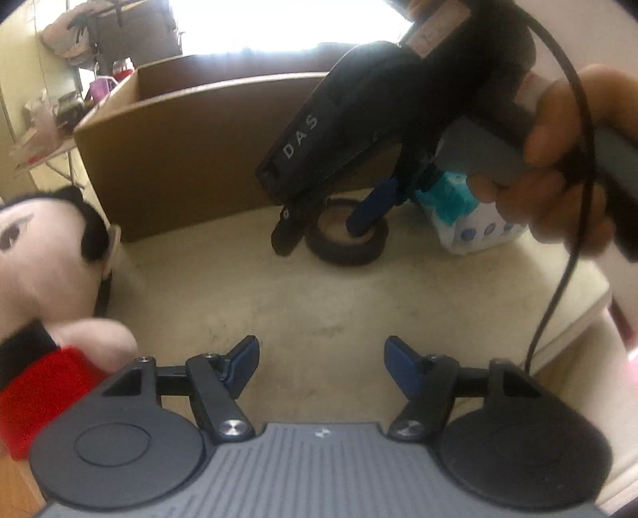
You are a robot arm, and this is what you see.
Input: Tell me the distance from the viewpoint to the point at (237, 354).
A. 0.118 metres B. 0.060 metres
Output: A.
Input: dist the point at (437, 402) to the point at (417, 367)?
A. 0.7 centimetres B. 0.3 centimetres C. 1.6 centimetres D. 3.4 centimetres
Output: D.
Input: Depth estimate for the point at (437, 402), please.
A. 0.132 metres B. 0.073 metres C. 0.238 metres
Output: B.
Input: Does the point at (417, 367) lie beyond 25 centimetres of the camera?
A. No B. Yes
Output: A.
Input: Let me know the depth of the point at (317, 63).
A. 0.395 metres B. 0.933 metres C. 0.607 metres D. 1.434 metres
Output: A.
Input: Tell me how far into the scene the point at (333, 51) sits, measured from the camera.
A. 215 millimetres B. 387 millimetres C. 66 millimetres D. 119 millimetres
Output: B.
